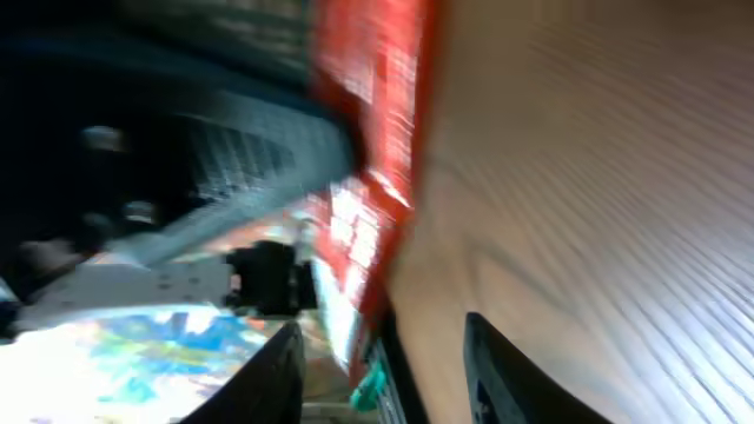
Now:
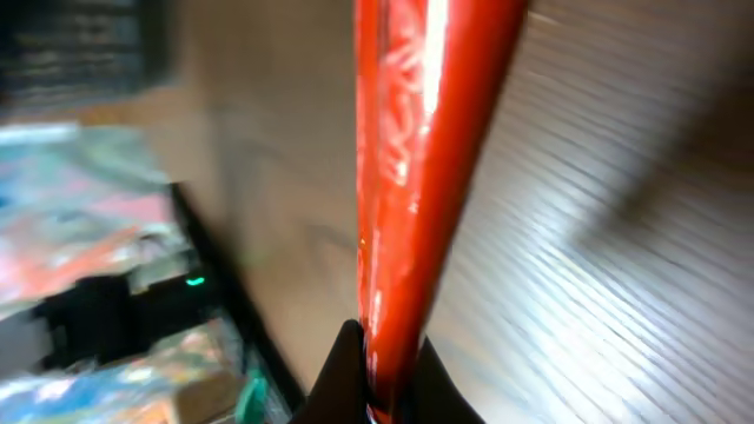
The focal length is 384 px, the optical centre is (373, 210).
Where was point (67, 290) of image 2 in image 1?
[253, 247]
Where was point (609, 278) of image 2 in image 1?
out of view
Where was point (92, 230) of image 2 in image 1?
hidden
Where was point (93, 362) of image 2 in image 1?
[252, 311]
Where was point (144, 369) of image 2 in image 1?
[261, 335]
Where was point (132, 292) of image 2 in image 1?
[295, 263]
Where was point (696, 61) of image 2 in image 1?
out of view
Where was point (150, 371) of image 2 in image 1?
[265, 338]
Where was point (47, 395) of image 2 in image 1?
[192, 329]
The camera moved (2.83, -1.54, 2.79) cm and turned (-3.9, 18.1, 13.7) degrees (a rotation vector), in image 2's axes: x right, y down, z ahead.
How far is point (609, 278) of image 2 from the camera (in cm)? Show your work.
In image 1: out of view, so can't triangulate
Depth ≈ 11.4 cm
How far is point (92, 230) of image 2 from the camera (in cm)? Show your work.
In image 1: hidden, so can't triangulate
Depth ≈ 93.9 cm
